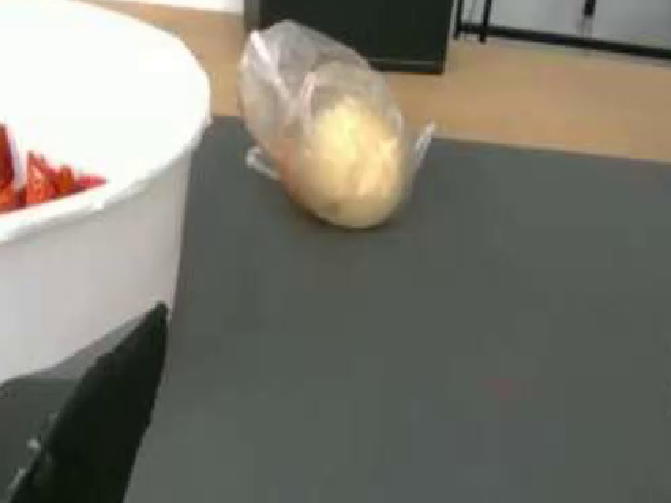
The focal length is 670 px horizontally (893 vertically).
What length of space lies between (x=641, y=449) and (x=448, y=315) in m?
0.120

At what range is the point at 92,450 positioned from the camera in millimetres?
99

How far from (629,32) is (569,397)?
367.1 cm

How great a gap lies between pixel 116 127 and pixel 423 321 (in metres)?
0.196

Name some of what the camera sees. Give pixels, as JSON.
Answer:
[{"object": "knotted clear bag", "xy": [334, 142]}]

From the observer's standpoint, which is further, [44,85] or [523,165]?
[523,165]

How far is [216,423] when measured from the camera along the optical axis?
309 millimetres

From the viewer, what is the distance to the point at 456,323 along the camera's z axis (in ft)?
1.274

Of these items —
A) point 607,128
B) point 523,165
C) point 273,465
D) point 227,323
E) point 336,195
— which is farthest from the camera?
point 607,128

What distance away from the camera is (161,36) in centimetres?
38.0

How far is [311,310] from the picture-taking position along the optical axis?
1.255 ft

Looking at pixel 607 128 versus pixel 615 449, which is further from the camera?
pixel 607 128

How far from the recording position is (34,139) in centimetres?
41.2

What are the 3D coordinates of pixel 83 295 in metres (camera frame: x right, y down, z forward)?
(-0.099, 0.013, 0.268)

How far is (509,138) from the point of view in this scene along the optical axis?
613 mm

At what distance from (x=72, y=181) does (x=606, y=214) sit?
14.99 inches

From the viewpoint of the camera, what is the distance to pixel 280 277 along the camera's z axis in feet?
1.322

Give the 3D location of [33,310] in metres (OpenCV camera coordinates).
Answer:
(-0.113, 0.017, 0.255)
